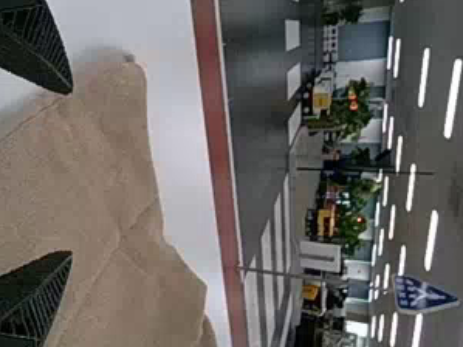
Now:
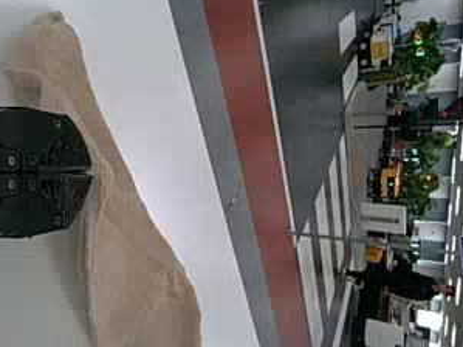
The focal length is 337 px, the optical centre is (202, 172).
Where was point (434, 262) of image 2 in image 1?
[359, 300]
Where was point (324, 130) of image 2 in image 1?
[272, 169]
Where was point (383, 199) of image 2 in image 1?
[318, 238]
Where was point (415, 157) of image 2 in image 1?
[347, 200]
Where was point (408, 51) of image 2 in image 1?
[343, 104]
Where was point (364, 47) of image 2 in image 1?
[307, 96]
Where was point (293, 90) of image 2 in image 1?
[247, 129]
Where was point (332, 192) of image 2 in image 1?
[276, 229]
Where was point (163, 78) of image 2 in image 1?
[185, 97]
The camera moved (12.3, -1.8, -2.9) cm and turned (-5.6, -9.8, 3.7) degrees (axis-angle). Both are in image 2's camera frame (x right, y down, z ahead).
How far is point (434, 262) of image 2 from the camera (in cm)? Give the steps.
In image 1: (359, 300)
Lens distortion: small
Corrected for the turn = (359, 300) rotated by (5.6, 9.8, -3.7) degrees = (437, 262)
Shift in x = 437 - 434 = 3 px, too small to triangulate
Depth: about 1044.0 cm
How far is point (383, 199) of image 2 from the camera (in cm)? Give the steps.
In image 1: (318, 238)
Lens distortion: small
Corrected for the turn = (318, 238) rotated by (5.6, 9.8, -3.7) degrees = (388, 198)
Shift in x = 388 - 383 = 5 px, too small to triangulate
Depth: about 849.8 cm
